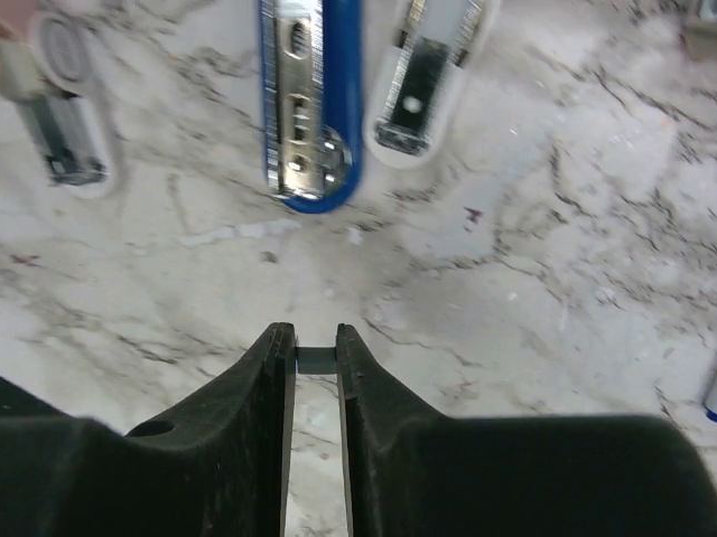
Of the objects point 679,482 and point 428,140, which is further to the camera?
point 428,140

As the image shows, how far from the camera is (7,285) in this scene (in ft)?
0.726

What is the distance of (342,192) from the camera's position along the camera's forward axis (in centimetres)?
18.1

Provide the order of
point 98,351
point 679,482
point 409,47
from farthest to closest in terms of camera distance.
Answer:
point 98,351 > point 409,47 > point 679,482

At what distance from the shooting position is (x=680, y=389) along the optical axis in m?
0.209

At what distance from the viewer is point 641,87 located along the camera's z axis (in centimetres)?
16.6

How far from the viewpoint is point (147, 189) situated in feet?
0.642

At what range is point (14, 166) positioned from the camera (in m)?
0.197

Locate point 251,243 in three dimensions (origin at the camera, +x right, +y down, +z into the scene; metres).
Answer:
(-0.045, -0.011, 0.201)

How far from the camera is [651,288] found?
19.3cm

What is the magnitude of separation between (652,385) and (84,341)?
25.9 centimetres

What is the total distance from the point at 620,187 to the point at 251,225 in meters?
0.140

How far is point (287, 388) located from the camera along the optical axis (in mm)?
123

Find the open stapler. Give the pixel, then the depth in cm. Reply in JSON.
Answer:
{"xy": [308, 101], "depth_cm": 14.9}

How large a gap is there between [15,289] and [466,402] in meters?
0.219

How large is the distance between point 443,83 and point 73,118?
13.5 cm

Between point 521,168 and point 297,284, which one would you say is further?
point 297,284

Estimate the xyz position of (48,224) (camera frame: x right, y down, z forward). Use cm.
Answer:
(-13.7, -2.0, 20.6)
